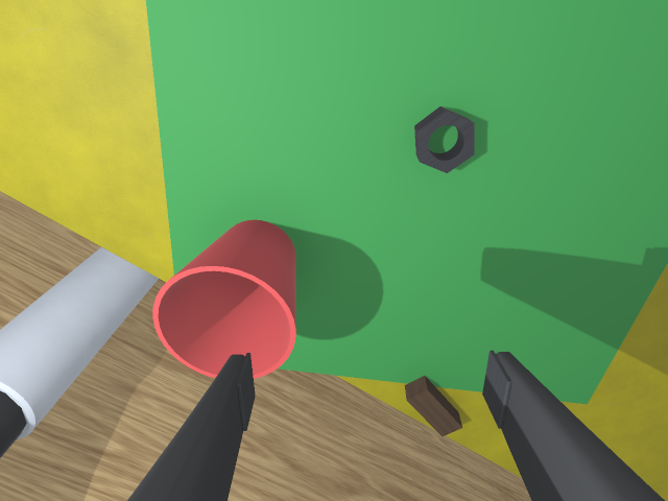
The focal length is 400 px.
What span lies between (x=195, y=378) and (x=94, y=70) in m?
0.50

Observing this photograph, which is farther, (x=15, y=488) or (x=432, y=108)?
(x=15, y=488)

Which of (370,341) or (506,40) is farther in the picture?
(370,341)

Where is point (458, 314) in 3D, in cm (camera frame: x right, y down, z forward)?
(9.7, 5.0, 31.4)

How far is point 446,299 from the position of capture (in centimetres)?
30.8

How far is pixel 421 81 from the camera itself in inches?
9.36

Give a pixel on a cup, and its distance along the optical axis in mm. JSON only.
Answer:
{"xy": [232, 302], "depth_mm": 286}

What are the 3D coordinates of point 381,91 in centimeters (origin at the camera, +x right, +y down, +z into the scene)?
(2.8, -9.5, 24.1)

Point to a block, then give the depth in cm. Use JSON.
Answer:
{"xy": [432, 406], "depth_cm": 34.0}

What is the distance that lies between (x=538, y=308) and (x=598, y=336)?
0.191ft

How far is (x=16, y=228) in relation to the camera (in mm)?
640

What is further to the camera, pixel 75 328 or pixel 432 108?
pixel 75 328

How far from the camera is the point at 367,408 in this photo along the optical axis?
81.3 cm

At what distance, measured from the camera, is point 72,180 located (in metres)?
0.28

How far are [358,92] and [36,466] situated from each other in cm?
50.5

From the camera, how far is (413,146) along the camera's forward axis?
10.06 inches

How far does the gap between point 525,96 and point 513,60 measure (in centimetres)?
2.3

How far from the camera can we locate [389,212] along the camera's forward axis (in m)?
0.28

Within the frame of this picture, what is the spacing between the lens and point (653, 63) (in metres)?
0.23

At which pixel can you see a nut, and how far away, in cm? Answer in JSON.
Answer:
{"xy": [456, 151], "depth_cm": 24.4}
